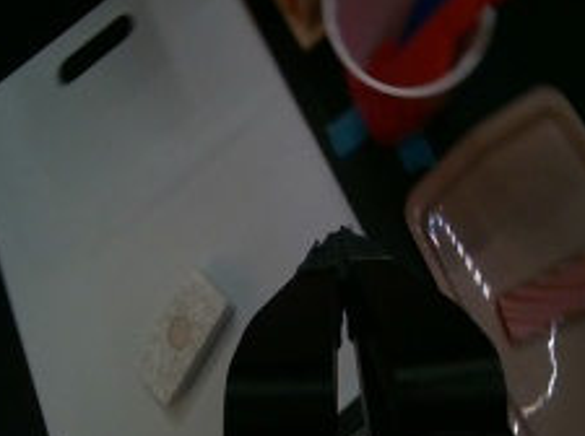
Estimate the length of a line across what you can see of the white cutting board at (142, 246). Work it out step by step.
Physical size ≈ 29.0 cm
Opposite edges: (8, 286), (338, 190)
Apparent size = √((338 − 8)² + (286 − 190)²) = 344 px
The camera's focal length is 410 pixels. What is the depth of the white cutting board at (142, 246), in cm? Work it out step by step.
Depth = focal length × physical size / apparent size = 410 × 29.0 / 344 = 34.6 cm
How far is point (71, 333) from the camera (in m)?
0.332
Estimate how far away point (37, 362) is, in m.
0.330
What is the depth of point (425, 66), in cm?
27.0
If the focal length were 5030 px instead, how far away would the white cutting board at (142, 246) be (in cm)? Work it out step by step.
Depth = focal length × physical size / apparent size = 5030 × 29.0 / 344 = 424.0 cm
